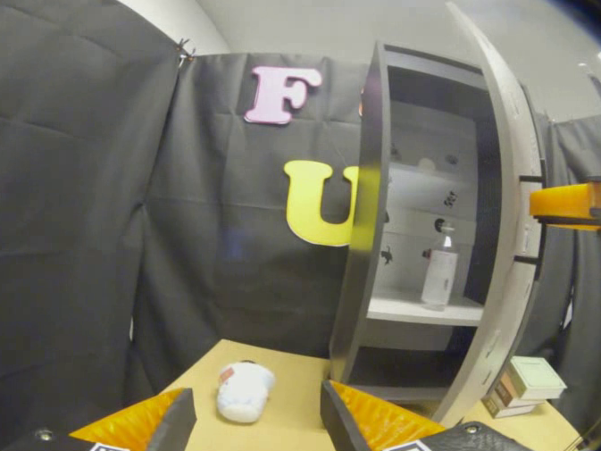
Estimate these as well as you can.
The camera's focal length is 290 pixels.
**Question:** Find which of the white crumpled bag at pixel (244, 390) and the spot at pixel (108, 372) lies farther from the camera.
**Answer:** The spot at pixel (108, 372), by depth.

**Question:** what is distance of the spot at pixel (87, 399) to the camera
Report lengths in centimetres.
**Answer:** It's roughly 56.0 cm from the lens.

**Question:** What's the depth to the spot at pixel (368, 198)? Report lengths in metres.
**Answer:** The depth is 0.586 m.

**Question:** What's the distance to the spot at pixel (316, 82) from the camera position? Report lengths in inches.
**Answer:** Estimated at 40.2 in.

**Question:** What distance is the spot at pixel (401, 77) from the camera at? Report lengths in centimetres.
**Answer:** Approximately 58.2 cm.

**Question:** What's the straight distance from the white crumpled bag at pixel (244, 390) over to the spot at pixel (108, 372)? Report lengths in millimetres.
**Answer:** Close to 581 mm.

